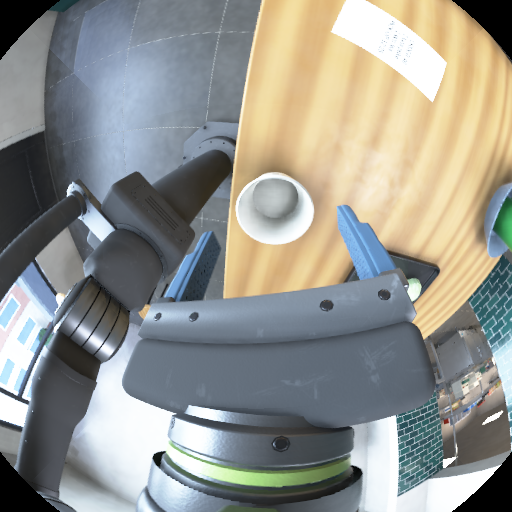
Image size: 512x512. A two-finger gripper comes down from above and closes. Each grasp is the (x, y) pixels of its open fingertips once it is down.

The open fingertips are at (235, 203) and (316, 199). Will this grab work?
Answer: Yes

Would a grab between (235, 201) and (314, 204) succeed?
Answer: Yes

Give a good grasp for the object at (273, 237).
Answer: [[234, 196], [316, 199]]

